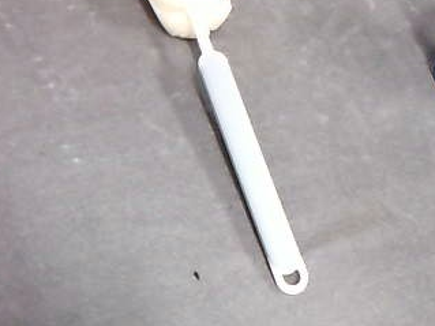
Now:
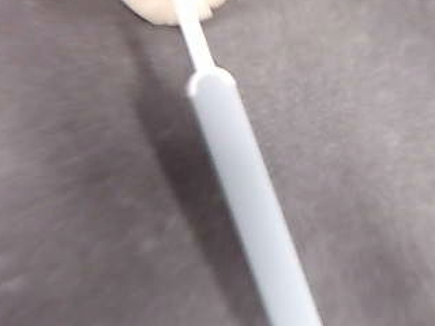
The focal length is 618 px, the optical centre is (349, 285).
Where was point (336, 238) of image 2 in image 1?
[287, 165]
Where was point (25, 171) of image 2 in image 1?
[85, 101]
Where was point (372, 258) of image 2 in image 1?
[311, 179]
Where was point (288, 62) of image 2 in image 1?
[257, 68]
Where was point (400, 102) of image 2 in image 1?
[327, 100]
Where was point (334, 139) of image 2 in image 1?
[286, 113]
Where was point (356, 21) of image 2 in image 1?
[300, 54]
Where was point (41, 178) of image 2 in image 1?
[96, 106]
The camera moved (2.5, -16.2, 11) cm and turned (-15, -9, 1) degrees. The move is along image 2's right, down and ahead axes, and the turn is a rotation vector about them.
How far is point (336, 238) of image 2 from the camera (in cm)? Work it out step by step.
Same point in image 1: (287, 165)
Lens distortion: small
With the camera's turn undone = (287, 165) rotated by (15, 9, -1) degrees = (380, -15)
Disparity in y = -15 - 238 = -253 px
Pixels from centre = -15 - 285 = -300 px
Depth = (focal length * move down - pixels from centre * move ahead) / disparity = (618 * (-16.2) - (-300) * 11) / (-253) = (-10011.6 - (-3300)) / (-253) = -6711.6 / (-253) = 26.5 cm
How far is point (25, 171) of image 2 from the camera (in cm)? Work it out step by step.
Same point in image 1: (85, 101)
Lens distortion: small
With the camera's turn undone = (85, 101) rotated by (15, 9, -1) degrees = (165, -74)
Disparity in y = -74 - 171 = -245 px
Pixels from centre = -74 - 285 = -359 px
Depth = (focal length * move down - pixels from centre * move ahead) / disparity = (618 * (-16.2) - (-359) * 11) / (-245) = (-10011.6 - (-3949)) / (-245) = -6062.6 / (-245) = 24.7 cm
